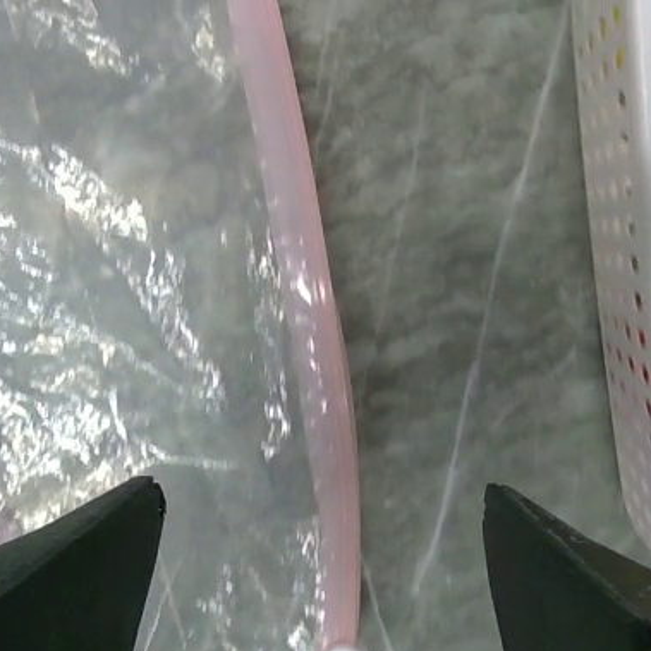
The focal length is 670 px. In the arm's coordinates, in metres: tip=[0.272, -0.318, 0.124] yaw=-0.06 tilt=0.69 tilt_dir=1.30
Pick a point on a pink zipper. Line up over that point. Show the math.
Pink zipper: pixel (313, 344)
Going straight down, the gripper lands at: (285, 403)
Gap right in the image ≈ 0.010 m
Gap up in the image ≈ 0.023 m
Image right, in the arm's axes = (cos(yaw), sin(yaw)) = (cos(-0.06), sin(-0.06)) = (0.998, -0.060)
Image up, in the arm's axes = (-sin(yaw), cos(yaw)) = (0.060, 0.998)
Move = gap right × image right + gap up × image up = 0.010 × (0.998, -0.060) + 0.023 × (0.060, 0.998) = (0.011, 0.022) m
Goal = tip + move = (0.272, -0.318) + (0.011, 0.022) = (0.283, -0.296) m
Length of the move = √(0.011² + 0.022²) = 0.025 m
Already lined up (within 0.02 m)? 0.025 ≥ 0.02, so no
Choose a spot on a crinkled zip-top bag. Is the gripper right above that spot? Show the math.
Crinkled zip-top bag: pixel (9, 258)
Going straight down, the gripper lands at: (285, 403)
Gap right in the image ≈ -0.095 m
Gap up in the image ≈ 0.052 m
Image right, in the arm's axes = (cos(yaw), sin(yaw)) = (cos(-0.06), sin(-0.06)) = (0.998, -0.060)
Image up, in the arm's axes = (-sin(yaw), cos(yaw)) = (0.060, 0.998)
Move = gap right × image right + gap up × image up = -0.095 × (0.998, -0.060) + 0.052 × (0.060, 0.998) = (-0.092, 0.058) m
Goal = tip + move = (0.272, -0.318) + (-0.092, 0.058) = (0.180, -0.260) m
Length of the move = √((-0.092)² + 0.058²) = 0.109 m
Lined up (within 0.02 m)? 0.109 ≥ 0.02, so no
